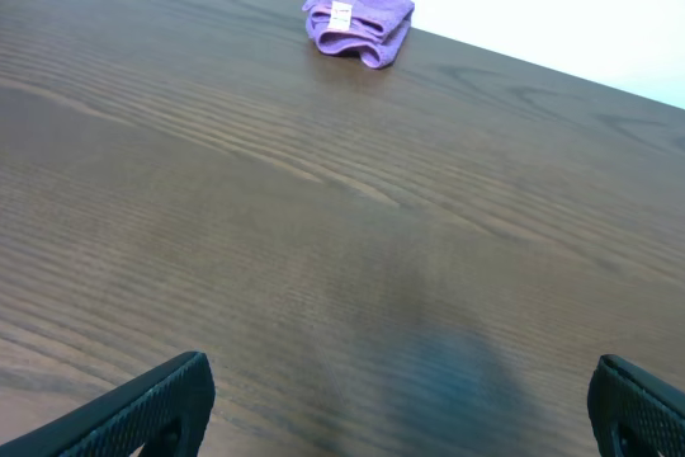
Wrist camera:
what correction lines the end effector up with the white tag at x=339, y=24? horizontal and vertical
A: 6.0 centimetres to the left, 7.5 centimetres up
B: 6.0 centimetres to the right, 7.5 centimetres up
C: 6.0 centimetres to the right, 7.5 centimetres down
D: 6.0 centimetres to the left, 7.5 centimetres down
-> A: 6.0 centimetres to the left, 7.5 centimetres up
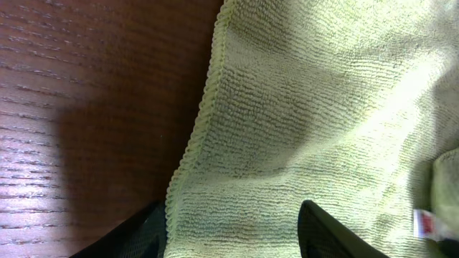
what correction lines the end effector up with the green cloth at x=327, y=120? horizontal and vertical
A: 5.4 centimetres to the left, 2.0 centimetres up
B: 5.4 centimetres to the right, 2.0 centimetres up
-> B: 5.4 centimetres to the right, 2.0 centimetres up
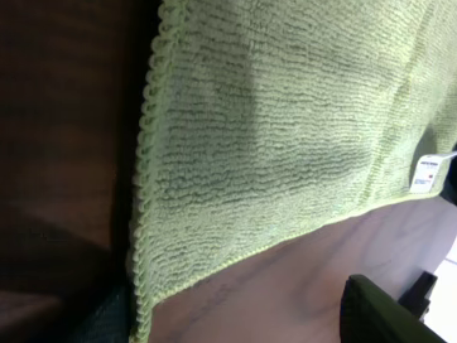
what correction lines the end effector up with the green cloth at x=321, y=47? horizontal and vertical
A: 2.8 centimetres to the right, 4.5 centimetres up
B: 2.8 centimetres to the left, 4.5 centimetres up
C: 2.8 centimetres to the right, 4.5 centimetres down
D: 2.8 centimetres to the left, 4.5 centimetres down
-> A: 2.8 centimetres to the right, 4.5 centimetres up
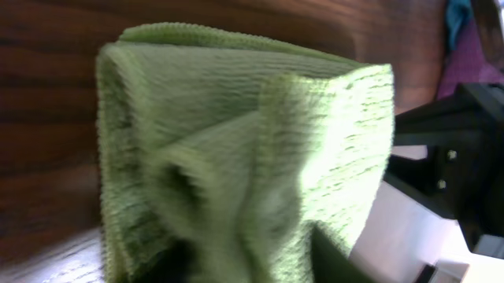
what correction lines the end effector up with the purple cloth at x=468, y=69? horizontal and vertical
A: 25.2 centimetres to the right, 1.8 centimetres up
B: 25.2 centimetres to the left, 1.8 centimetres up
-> A: 25.2 centimetres to the right, 1.8 centimetres up
